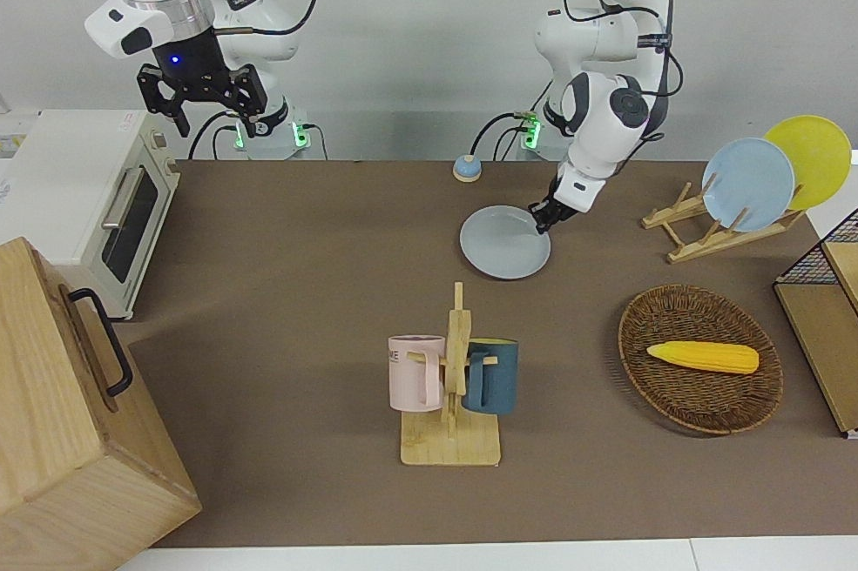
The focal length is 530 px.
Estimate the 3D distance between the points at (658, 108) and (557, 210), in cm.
24.8
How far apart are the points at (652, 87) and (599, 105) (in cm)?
13.7
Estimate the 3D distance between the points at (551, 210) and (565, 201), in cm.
11.2
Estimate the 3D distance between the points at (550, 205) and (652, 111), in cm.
23.7
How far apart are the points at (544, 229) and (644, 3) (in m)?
0.439
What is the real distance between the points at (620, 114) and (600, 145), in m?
0.059
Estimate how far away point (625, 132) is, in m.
0.832
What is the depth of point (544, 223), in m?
1.084
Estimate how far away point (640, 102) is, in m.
0.837
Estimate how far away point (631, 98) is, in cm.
83.5
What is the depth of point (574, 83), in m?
0.910
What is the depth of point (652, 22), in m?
0.894
